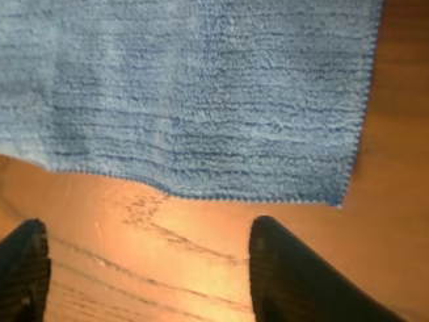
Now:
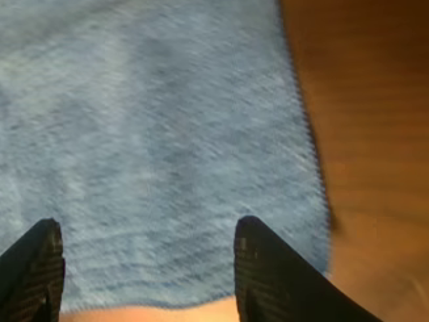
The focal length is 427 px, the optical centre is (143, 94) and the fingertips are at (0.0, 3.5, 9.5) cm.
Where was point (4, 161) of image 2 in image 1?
[49, 7]
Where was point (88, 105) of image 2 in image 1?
out of view
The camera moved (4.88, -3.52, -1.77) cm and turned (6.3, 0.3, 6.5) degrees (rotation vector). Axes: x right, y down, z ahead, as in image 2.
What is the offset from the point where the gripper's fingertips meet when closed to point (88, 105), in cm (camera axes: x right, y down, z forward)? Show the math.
Match in image 1: out of view, so can't triangulate
Depth by eye ≈ 20.9 cm
Right of the camera = (x - centre x) · depth / focal length = (88 - 143) · 20.9 / 427 = -2.7 cm
Down from the camera = (y - centre y) · depth / focal length = (105 - 94) · 20.9 / 427 = 0.5 cm
Offset = (right, down, depth) - fingertips = (-2.7, 0.5, 20.9) - (0.0, 3.5, 9.5) = (-2.7, -3.0, 11.4) cm
Is that point where the fingertips would close? no
